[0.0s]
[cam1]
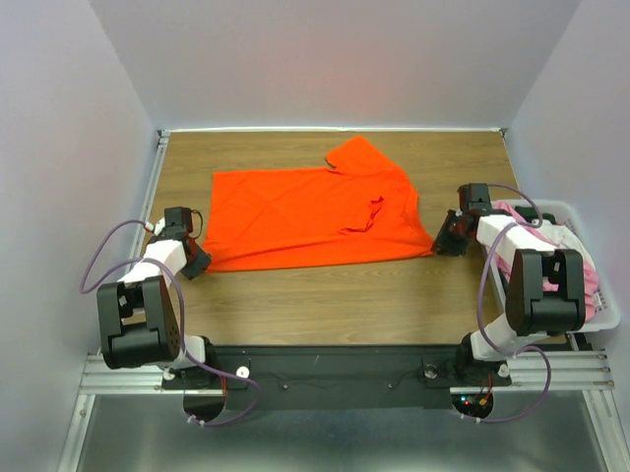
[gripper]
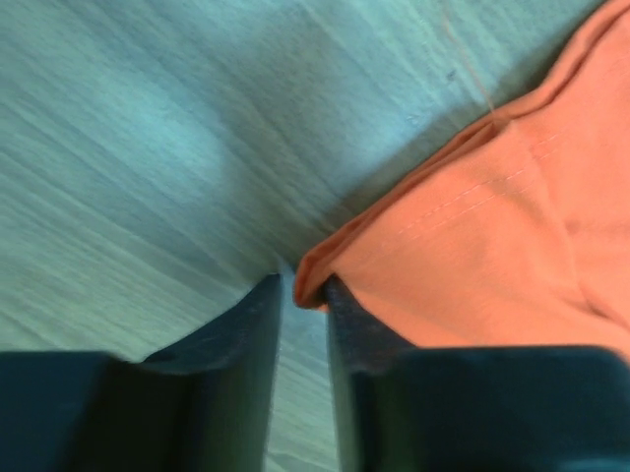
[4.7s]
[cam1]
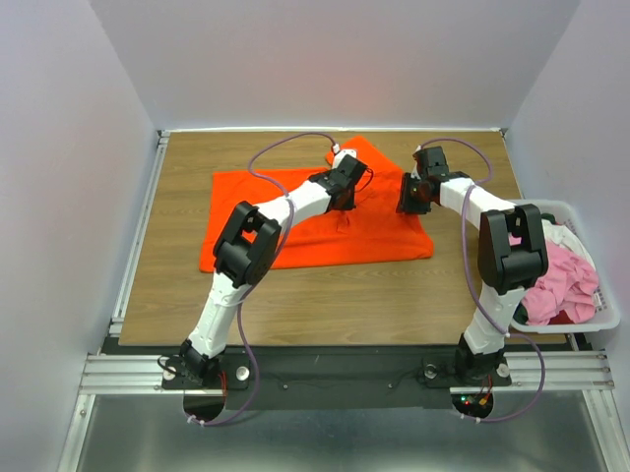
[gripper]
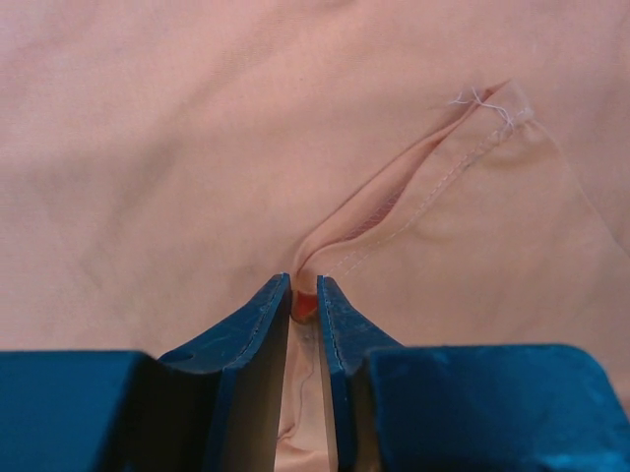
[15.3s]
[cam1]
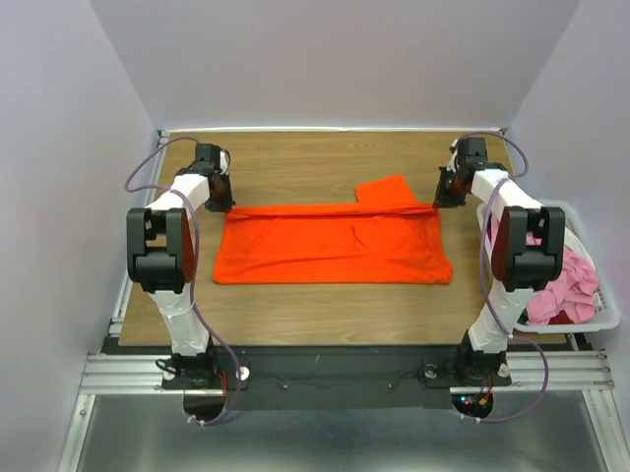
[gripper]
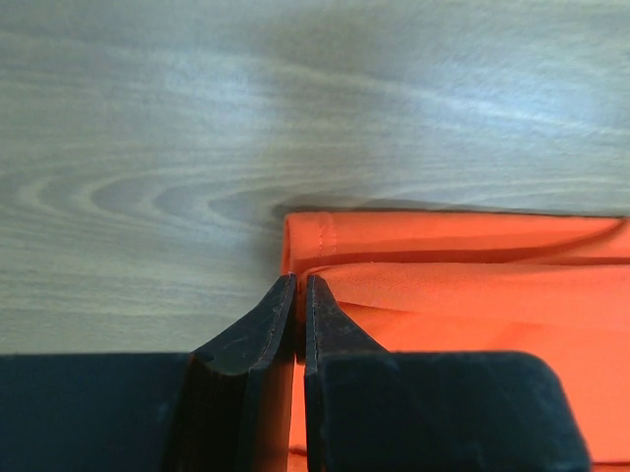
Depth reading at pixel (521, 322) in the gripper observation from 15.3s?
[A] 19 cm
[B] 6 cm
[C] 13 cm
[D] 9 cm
[A]
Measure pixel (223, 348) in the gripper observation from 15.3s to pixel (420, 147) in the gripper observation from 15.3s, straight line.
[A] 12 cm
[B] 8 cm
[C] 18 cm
[A]
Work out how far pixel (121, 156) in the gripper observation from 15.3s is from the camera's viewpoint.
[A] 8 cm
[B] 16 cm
[B]
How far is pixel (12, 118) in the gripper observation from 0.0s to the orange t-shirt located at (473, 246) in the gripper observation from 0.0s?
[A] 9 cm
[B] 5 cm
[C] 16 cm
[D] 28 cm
[C]
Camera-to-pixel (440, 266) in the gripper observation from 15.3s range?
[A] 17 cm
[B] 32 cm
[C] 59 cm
[A]
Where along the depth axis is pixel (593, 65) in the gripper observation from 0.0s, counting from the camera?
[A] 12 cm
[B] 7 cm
[A]
